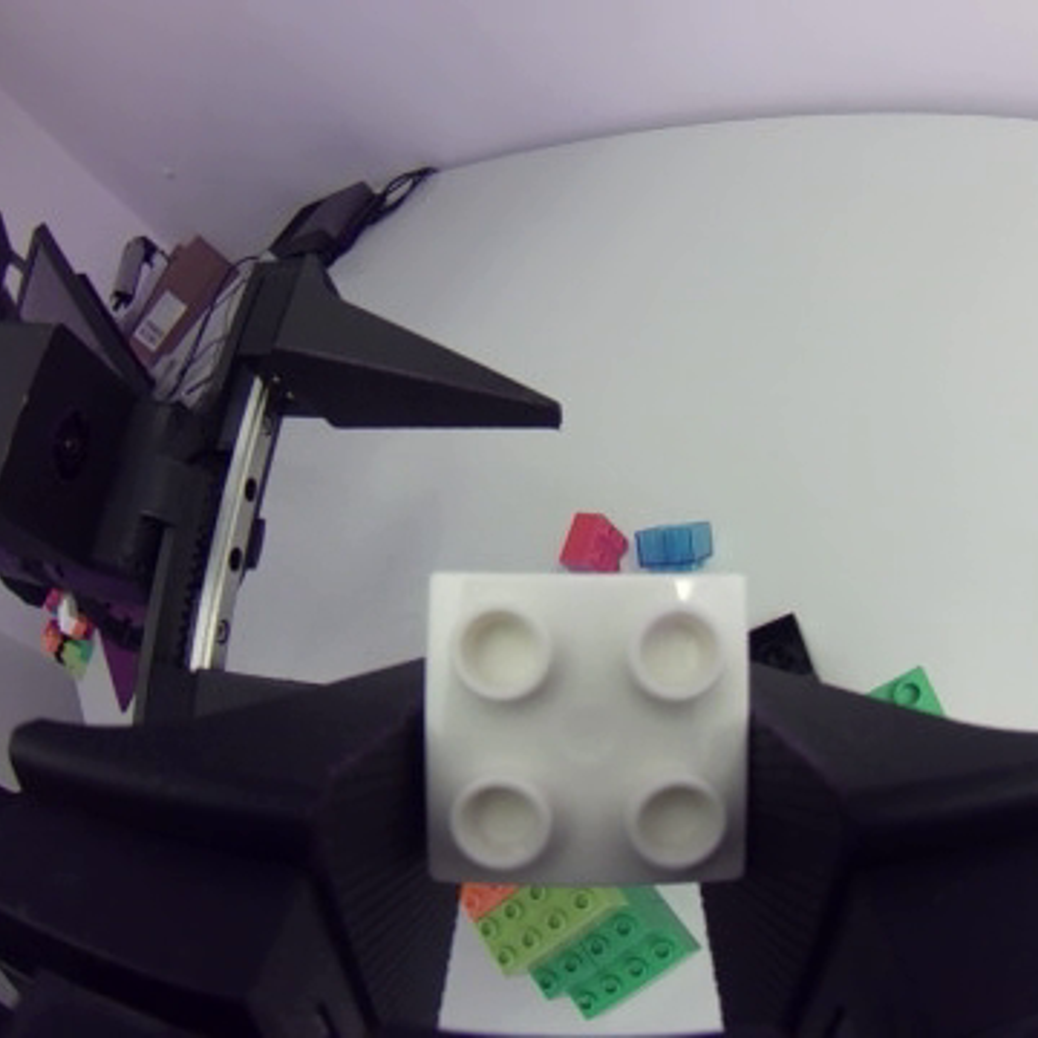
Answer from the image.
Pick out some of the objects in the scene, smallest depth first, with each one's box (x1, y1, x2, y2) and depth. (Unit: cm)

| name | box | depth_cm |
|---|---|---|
| lime green toy brick | [871, 666, 943, 715] | 17.2 |
| lime green toy brick | [533, 888, 698, 1018] | 23.0 |
| lime green toy brick | [476, 885, 626, 975] | 23.1 |
| green toy brick | [533, 888, 669, 998] | 23.1 |
| green toy brick | [568, 905, 698, 1021] | 23.3 |
| red toy brick | [458, 882, 519, 923] | 24.6 |
| blue translucent toy brick | [634, 522, 712, 571] | 33.3 |
| red toy brick | [559, 513, 629, 571] | 36.1 |
| cardboard box | [124, 236, 231, 369] | 189.6 |

